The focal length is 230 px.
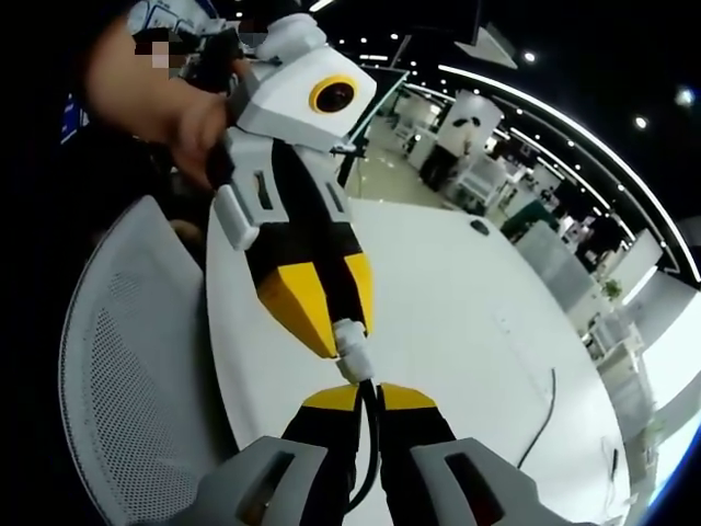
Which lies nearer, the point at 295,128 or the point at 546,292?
the point at 295,128

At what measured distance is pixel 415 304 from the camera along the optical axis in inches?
17.31

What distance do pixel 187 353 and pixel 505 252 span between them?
1066 mm

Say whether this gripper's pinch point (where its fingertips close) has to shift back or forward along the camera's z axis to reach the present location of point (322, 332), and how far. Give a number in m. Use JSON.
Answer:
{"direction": "back", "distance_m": 0.024}

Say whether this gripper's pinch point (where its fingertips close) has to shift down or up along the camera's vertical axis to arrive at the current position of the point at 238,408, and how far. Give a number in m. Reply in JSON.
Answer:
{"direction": "down", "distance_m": 0.098}

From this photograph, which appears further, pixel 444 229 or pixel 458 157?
pixel 458 157

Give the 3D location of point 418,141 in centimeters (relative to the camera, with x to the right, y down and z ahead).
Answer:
(102.8, -233.6, 359.0)

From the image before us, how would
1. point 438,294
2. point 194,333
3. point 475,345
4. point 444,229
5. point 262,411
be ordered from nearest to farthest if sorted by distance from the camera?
point 262,411 < point 194,333 < point 475,345 < point 438,294 < point 444,229

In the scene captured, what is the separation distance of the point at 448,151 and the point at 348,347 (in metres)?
3.673

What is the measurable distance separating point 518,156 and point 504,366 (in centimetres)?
335.6

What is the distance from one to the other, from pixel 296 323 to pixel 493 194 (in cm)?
296.8

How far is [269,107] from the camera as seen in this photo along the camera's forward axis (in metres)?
0.088

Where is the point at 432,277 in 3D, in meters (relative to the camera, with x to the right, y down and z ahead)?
(0.163, 0.012, 0.517)

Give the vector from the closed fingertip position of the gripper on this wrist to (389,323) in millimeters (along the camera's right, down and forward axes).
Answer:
(43, 25, 257)

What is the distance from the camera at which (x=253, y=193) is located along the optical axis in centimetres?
9.2

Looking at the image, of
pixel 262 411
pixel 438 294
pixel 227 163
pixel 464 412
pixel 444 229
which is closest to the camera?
pixel 227 163

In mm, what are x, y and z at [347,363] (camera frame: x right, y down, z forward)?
(-7, 44, 106)

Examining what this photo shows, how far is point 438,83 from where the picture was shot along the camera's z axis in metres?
3.984

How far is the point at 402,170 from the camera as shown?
3.525 meters

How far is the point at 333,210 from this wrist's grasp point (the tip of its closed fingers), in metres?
0.098

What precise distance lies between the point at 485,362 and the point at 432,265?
26.4 cm

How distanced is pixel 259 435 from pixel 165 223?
0.294 metres

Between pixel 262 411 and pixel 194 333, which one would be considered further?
pixel 194 333

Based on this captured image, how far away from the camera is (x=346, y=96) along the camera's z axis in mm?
102

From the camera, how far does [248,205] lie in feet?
0.287

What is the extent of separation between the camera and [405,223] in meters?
0.654

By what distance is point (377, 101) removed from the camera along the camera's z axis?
1.412 ft
